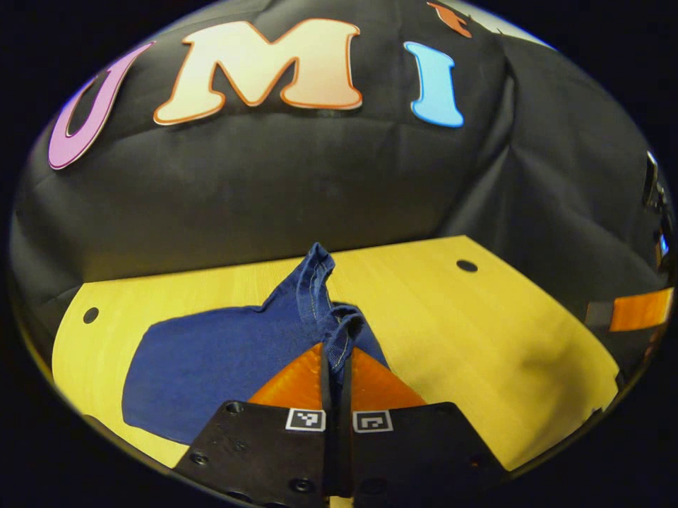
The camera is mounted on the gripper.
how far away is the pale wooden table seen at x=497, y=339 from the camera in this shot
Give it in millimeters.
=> 247 millimeters
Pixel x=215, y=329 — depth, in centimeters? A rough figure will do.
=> 25 centimeters
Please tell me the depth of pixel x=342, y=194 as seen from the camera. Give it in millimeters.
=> 409 millimeters
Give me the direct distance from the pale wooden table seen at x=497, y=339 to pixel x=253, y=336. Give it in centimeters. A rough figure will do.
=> 34 centimeters
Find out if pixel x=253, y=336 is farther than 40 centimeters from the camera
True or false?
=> false
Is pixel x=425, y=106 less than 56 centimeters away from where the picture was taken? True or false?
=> true
